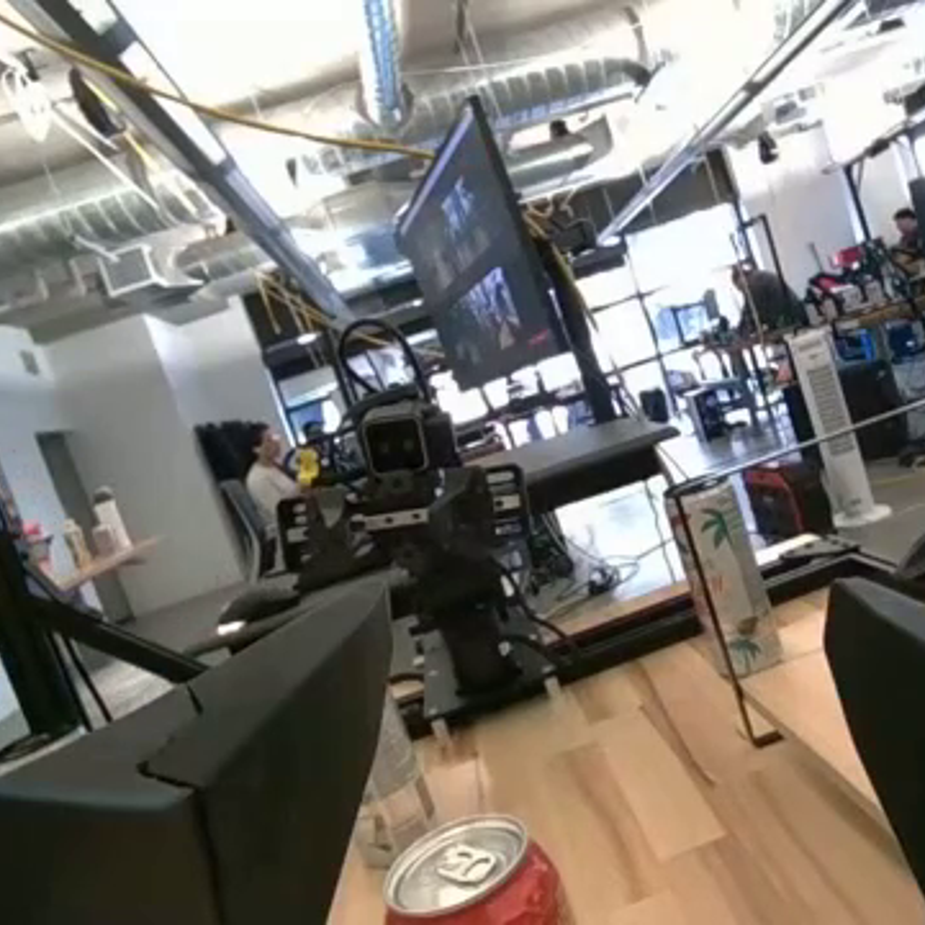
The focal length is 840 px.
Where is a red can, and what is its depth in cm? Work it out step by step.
Position in the image: (476, 874)
Endpoints: (391, 869), (556, 869)
Size in the image = 556 - 391 = 165 px
Real size ~ 6.0 cm
Distance = focal length * real size / size in the image = 840 * 6.0 / 165 = 30.5 cm
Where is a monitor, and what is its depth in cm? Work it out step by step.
Position in the image: (463, 240)
Endpoints: (434, 159), (514, 368)
Size in the image = sqrt((514 - 434)**2 + (368 - 159)**2) = 224 px
Real size ~ 34.8 cm
Distance = focal length * real size / size in the image = 840 * 34.8 / 224 = 130.5 cm
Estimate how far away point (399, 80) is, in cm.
384.6
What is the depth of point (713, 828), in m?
0.478
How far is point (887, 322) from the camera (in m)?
4.634
